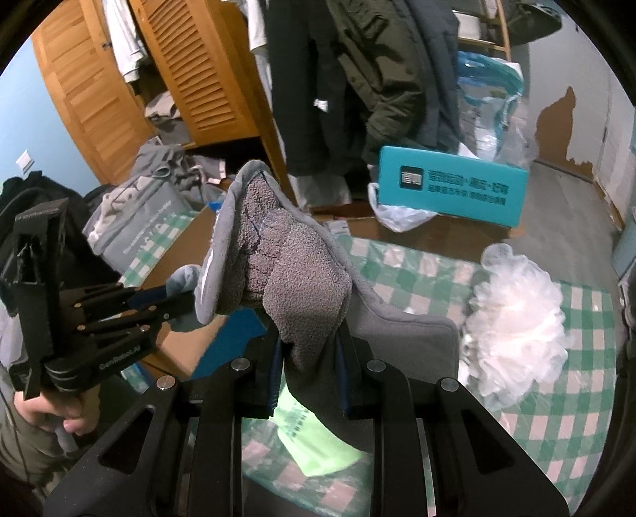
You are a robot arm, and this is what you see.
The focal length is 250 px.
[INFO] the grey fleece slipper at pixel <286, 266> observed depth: 10.3 cm
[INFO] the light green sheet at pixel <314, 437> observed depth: 22.9 cm
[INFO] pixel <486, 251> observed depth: 22.9 cm
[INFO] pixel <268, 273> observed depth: 10.7 cm
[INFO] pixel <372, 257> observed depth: 37.7 cm
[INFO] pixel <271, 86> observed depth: 53.3 cm
